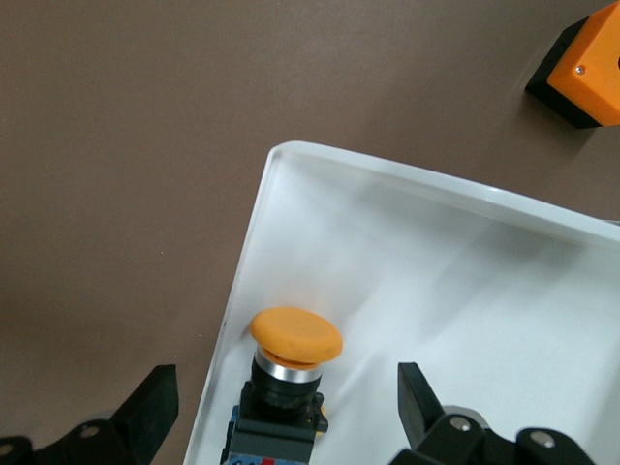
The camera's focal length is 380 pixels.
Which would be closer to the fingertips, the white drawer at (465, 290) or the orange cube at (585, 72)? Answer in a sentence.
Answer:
The hand is nearer to either the white drawer at (465, 290) or the orange cube at (585, 72), and that one is the white drawer.
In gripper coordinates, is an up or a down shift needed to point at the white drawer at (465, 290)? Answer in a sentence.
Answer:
For pointing at the white drawer at (465, 290), the required vertical shift in the gripper frame is up.
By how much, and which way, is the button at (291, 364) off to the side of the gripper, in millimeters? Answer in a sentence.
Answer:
To be in line with the button at (291, 364), the fingertips should slide 2 millimeters right.
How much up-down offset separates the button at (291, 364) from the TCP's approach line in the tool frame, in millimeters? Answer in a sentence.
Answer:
The tool-frame vertical offset from the gripper line to the button at (291, 364) comes out to 9 millimeters up.
